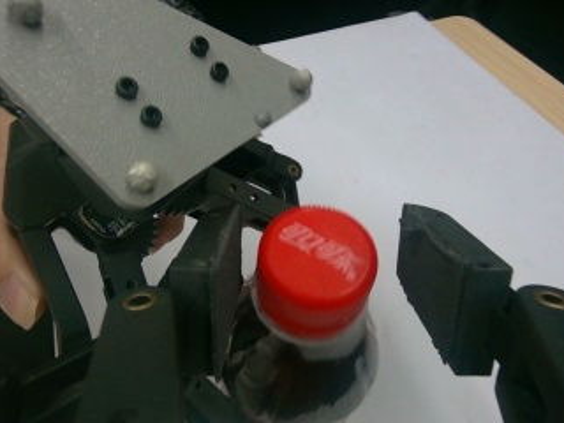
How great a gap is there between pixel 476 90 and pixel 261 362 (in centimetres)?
44.5

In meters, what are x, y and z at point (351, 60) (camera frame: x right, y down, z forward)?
(0.086, -0.185, 0.469)

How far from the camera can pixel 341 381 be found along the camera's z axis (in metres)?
0.10

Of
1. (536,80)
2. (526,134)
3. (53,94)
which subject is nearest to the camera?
(53,94)

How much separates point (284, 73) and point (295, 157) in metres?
0.27

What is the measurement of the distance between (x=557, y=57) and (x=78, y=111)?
1943 millimetres

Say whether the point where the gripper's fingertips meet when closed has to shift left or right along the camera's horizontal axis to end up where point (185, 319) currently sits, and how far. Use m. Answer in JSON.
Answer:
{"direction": "left", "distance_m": 0.028}

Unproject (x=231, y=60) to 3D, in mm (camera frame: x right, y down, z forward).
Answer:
(-12, -36, 91)

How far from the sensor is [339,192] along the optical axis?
34.5cm

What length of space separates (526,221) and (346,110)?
204mm

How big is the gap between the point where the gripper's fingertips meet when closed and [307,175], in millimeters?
248

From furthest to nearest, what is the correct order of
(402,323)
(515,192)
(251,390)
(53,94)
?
(515,192)
(402,323)
(251,390)
(53,94)

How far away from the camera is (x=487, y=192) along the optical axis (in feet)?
1.13

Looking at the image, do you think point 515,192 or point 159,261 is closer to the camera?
point 159,261

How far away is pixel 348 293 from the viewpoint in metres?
0.08

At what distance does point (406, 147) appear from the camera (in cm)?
37.9

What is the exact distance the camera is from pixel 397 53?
47.8 centimetres

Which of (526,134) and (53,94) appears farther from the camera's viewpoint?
(526,134)

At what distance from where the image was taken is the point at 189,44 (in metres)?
0.09

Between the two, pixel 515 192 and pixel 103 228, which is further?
pixel 515 192

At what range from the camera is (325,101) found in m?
0.42

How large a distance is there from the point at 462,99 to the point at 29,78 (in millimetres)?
445

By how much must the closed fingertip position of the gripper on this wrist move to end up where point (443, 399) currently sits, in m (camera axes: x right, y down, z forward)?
(0.093, 0.113, 0.129)

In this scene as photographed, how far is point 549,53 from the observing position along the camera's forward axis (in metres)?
1.53

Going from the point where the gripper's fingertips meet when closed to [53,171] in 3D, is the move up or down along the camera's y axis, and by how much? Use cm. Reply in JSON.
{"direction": "up", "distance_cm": 1.9}

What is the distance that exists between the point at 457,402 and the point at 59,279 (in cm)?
23.9

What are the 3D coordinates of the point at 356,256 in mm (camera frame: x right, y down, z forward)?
(16, 9, 80)
